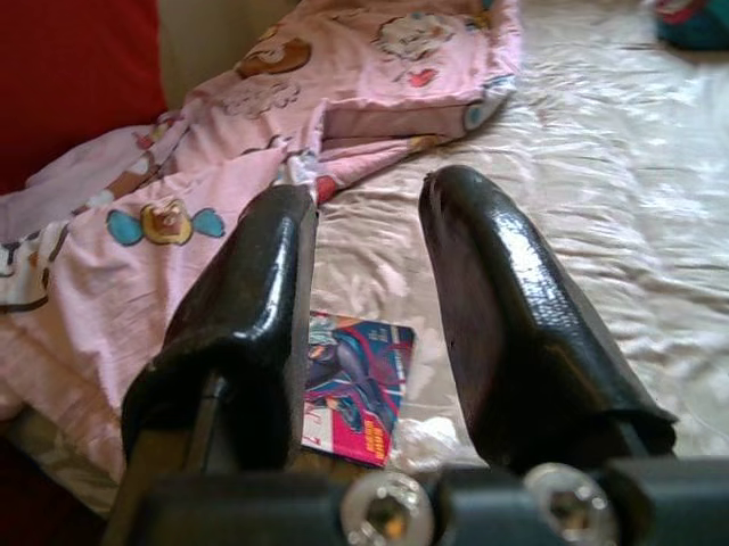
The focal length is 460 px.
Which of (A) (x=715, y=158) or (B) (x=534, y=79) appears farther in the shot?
(B) (x=534, y=79)

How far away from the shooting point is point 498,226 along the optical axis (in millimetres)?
72

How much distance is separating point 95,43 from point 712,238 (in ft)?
3.093

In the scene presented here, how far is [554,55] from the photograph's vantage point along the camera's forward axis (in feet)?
3.222

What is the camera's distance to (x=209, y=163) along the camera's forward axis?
29.45 inches

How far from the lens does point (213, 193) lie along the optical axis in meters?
0.637

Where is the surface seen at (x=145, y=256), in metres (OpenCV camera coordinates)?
(-0.265, -0.016, 0.561)

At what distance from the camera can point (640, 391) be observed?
72 mm

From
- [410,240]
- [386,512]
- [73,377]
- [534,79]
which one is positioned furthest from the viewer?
[534,79]

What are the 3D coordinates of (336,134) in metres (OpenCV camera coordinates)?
(-0.041, -0.226, 0.764)

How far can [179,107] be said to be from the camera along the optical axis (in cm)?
93.4

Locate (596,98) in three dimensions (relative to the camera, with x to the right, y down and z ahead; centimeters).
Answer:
(44.3, -32.3, 85.4)

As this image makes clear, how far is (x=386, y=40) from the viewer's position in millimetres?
1054

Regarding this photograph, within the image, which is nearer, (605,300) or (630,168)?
(605,300)

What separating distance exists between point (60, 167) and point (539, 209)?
716mm

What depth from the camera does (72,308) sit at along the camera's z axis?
50.6 cm

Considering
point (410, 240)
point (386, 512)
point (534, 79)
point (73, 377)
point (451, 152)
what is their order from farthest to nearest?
point (534, 79), point (451, 152), point (410, 240), point (73, 377), point (386, 512)

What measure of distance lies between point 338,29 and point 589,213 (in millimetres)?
793

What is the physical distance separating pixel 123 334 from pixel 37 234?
0.183m

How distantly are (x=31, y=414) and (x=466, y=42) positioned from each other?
102.3 centimetres

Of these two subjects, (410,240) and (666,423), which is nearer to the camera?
(666,423)

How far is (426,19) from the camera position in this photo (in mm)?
1085

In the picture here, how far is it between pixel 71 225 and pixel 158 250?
0.351 ft
